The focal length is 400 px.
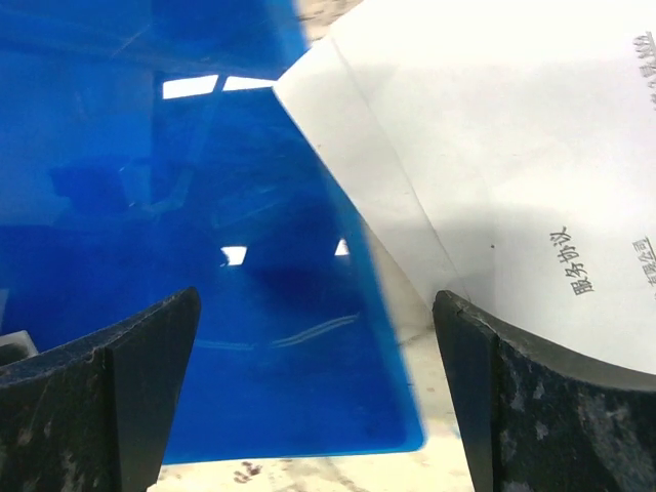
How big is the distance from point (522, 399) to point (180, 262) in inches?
5.83

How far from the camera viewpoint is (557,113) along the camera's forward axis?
0.400 feet

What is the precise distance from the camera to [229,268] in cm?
17.4

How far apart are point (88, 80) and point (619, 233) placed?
0.679 feet

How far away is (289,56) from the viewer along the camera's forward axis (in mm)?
139

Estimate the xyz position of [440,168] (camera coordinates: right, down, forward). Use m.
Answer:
(0.037, -0.027, 0.137)

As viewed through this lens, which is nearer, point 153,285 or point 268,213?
point 268,213

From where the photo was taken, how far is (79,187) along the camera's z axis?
0.184 meters

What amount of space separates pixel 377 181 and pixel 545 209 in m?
0.057

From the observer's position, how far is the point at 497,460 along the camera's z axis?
9.4 centimetres

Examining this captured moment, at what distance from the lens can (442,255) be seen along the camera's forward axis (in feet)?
0.480

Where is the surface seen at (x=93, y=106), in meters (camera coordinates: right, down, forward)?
(-0.100, -0.060, 0.168)

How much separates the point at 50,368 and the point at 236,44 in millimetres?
118

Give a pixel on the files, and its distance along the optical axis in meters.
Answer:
(492,185), 0.134 meters

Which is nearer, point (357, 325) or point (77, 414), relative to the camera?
point (77, 414)

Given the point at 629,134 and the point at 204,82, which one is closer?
the point at 629,134

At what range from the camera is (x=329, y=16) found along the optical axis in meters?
0.131

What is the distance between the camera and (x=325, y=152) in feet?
0.479
